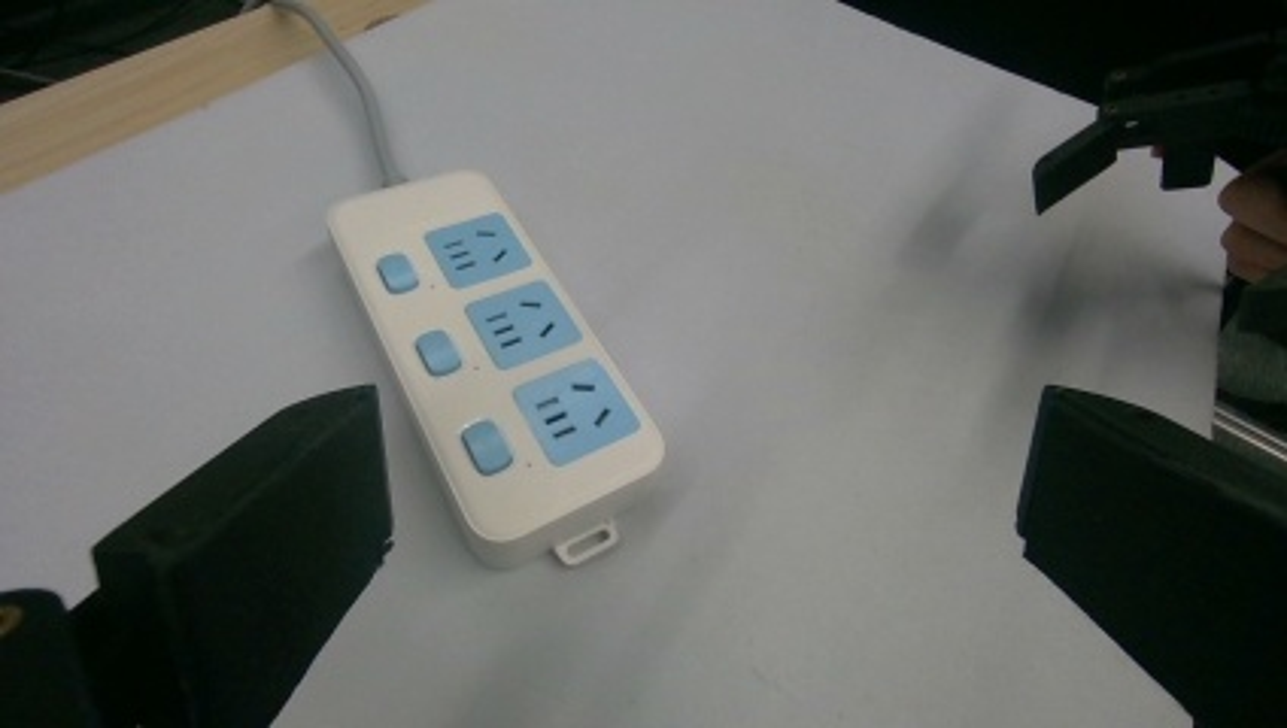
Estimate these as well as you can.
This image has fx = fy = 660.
**Question:** What does the power strip measure across (meters)? Digits only.
**Answer:** 0.070

**Question:** For this image, determine the depth of the power strip. (Unit: meters) Digits only.
**Answer:** 0.220

